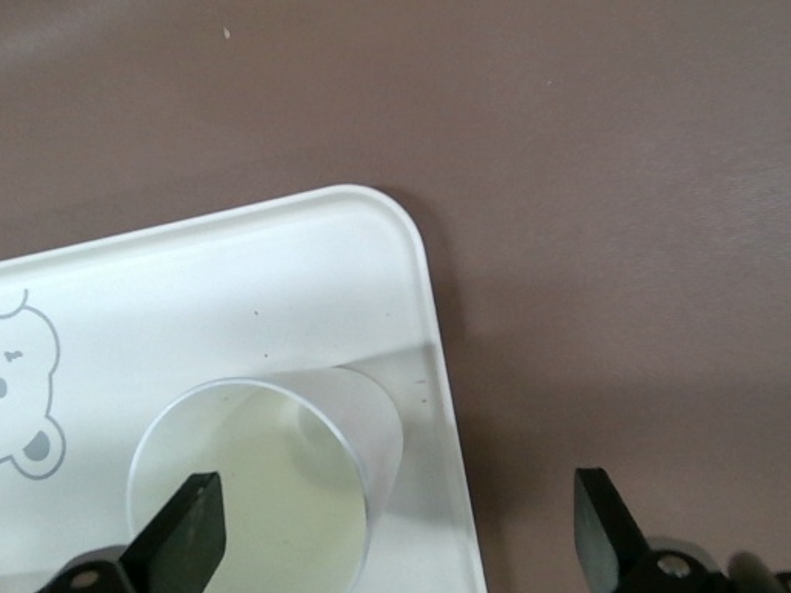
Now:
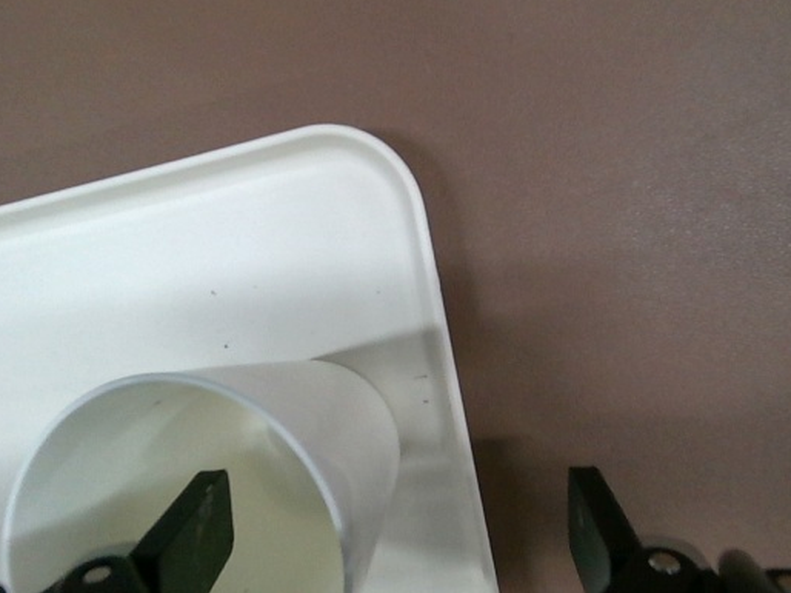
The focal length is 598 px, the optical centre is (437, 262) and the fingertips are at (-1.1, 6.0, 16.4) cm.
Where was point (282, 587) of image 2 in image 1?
[310, 538]
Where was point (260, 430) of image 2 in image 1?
[293, 421]
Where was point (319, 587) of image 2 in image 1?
[343, 537]
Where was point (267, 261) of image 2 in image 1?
[299, 289]
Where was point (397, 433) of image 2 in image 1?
[402, 428]
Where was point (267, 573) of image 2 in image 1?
[298, 528]
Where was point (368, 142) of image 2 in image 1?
[379, 198]
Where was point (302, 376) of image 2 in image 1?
[330, 381]
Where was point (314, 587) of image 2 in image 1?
[334, 538]
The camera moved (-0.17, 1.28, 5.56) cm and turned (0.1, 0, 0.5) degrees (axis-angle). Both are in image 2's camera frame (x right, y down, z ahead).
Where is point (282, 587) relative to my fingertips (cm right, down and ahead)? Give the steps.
Match in image 1: (310, 538)
Lens distortion: small
With the camera's turn undone = (310, 538) rotated by (-0.1, 0, -0.5) degrees = (312, 540)
Disparity in y = 540 - 587 = -47 px
Pixels from centre = 540 - 262 = 278 px
Depth = (focal length * move down - pixels from centre * move ahead) / disparity = (598 * 1.28 - 278 * 5.56) / (-47) = (765.44 - 1545.68) / (-47) = -780.24 / (-47) = 16.6 cm
Right of the camera = (x - centre x) * depth / focal length = (282 - 437) * 16.6 / 598 = -4.3 cm
Down from the camera = (y - centre y) * depth / focal length = (587 - 262) * 16.6 / 598 = 9.0 cm
From the fingertips = (right, down, depth) - fingertips = (-4.3, 9.0, 16.6) - (-1.1, 6.0, 16.4) = (-3.2, 3.0, 0.2) cm
Between the fingers? no
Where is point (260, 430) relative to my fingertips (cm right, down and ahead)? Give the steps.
Match in image 1: (293, 421)
Lens distortion: small
With the camera's turn undone = (293, 421) rotated by (-0.1, 0, -0.5) degrees = (294, 423)
Disparity in x = 294 - 260 = 34 px
Pixels from centre = 294 - 437 = -143 px
Depth = (focal length * move right - pixels from centre * move ahead) / disparity = (598 * (-0.17) - (-143) * 5.56) / 34 = (-101.66 - (-795.08)) / 34 = 693.42 / 34 = 20.4 cm
Right of the camera = (x - centre x) * depth / focal length = (260 - 437) * 20.4 / 598 = -6.0 cm
Down from the camera = (y - centre y) * depth / focal length = (430 - 262) * 20.4 / 598 = 5.7 cm
From the fingertips = (right, down, depth) - fingertips = (-6.0, 5.7, 20.4) - (-1.1, 6.0, 16.4) = (-4.9, -0.3, 4.0) cm
Between the fingers? no
